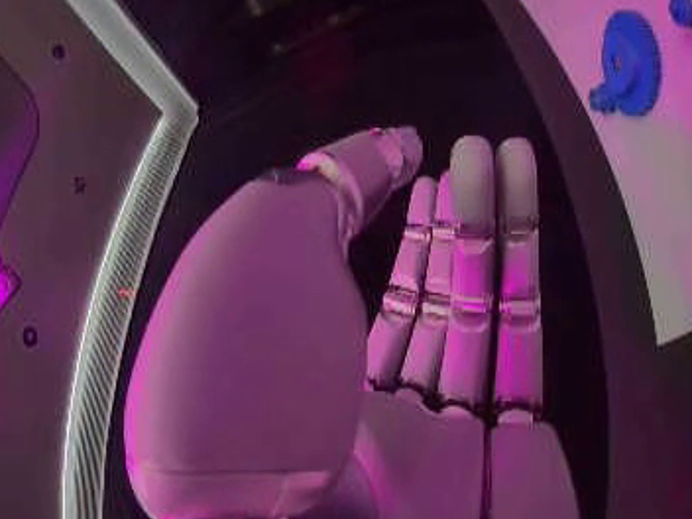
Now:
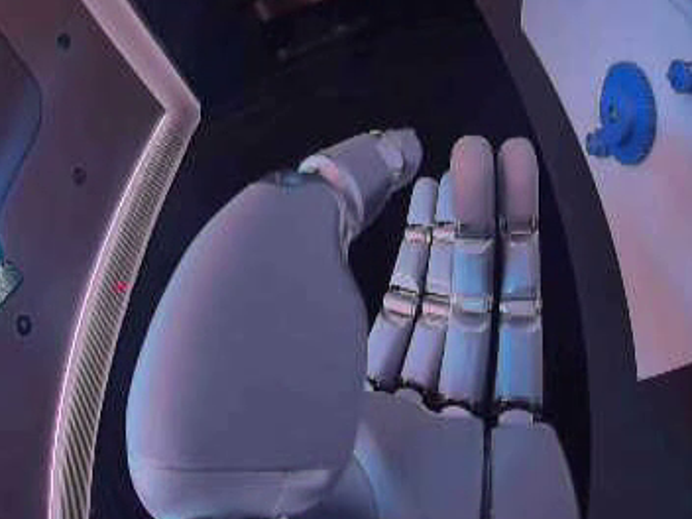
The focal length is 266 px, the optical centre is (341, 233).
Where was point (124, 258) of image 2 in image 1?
[127, 263]
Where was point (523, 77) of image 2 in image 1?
[520, 45]
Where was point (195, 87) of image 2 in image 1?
[192, 88]
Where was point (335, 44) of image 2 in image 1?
[329, 34]
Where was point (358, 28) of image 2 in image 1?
[352, 17]
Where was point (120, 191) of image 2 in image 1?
[121, 197]
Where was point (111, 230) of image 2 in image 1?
[112, 236]
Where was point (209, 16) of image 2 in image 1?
[202, 16]
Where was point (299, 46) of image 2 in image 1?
[294, 39]
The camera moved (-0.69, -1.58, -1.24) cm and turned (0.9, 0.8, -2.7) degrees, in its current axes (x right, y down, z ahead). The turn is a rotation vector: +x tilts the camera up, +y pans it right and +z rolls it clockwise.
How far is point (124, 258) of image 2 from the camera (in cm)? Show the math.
Same point in image 1: (127, 263)
Lens distortion: too large to triangulate
Estimated depth ≈ 114.4 cm
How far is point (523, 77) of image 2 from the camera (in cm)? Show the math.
Same point in image 1: (520, 45)
Lens distortion: too large to triangulate
Estimated depth ≈ 33.1 cm
